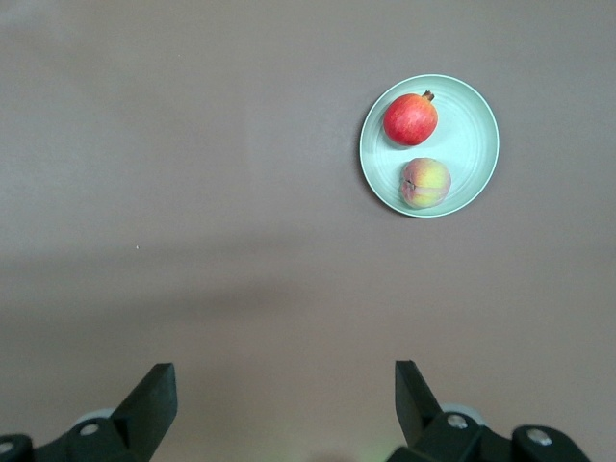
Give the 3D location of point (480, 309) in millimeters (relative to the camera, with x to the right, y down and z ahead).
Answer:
(304, 137, 660)

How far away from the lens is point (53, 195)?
0.624m

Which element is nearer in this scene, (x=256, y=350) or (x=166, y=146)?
(x=166, y=146)

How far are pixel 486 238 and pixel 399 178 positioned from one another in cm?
18.5

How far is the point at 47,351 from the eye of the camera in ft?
2.187

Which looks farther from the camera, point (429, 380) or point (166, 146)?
point (429, 380)

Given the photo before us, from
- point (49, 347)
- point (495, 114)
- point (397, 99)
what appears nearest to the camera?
point (397, 99)

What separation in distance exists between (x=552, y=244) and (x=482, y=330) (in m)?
0.193

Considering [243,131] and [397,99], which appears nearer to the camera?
[397,99]

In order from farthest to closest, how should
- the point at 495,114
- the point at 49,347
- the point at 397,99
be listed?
the point at 49,347 > the point at 495,114 > the point at 397,99

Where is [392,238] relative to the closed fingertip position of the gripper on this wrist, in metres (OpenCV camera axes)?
(0.152, -0.050, 0.477)

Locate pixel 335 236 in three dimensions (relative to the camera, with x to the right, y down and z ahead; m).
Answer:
(0.043, 0.006, 0.640)

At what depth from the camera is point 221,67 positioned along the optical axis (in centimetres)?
59.6

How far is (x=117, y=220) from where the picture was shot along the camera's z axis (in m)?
0.632

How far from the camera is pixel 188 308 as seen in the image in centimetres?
65.7

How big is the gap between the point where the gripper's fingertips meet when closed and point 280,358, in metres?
0.537

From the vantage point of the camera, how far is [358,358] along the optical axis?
67.3 cm

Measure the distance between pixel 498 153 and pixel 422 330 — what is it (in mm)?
332

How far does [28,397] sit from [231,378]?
37.7cm

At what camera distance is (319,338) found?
2.187ft

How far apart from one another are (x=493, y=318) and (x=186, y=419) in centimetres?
59.2

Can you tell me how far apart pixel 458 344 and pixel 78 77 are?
2.590 ft

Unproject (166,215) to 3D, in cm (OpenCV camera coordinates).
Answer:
(-24.5, -3.0, 63.1)

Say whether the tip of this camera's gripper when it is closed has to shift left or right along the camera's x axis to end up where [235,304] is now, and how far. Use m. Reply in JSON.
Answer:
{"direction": "left", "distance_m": 0.121}

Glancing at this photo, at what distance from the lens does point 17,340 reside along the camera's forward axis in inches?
26.08

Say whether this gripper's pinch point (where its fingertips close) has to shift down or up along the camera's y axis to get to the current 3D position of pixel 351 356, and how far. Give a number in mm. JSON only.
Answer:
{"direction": "down", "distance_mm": 165}

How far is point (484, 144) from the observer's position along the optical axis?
61.0cm
